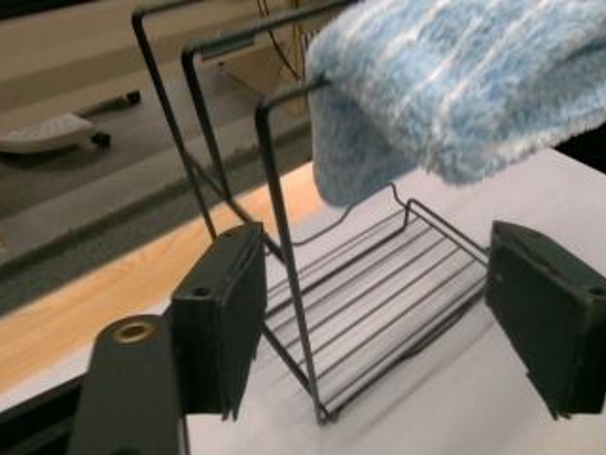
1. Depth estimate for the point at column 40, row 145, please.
around 157.2 cm
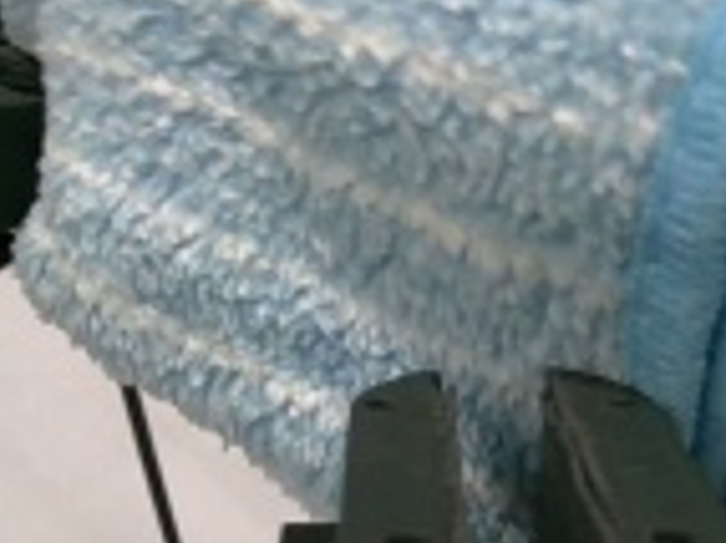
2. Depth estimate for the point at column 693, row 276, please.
around 11.2 cm
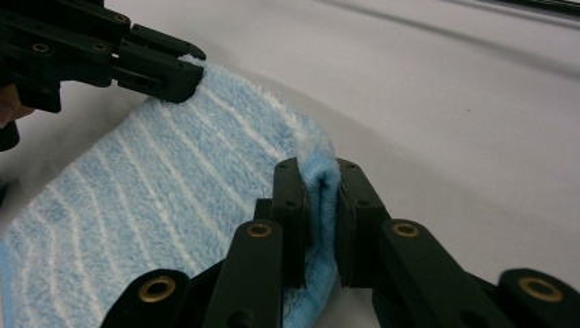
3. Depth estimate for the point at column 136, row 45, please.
around 15.0 cm
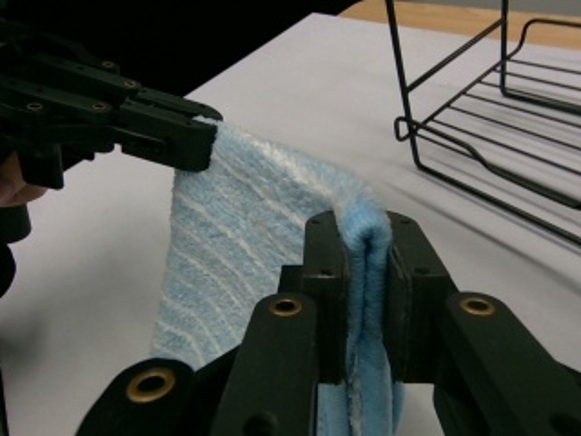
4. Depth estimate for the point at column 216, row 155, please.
around 18.1 cm
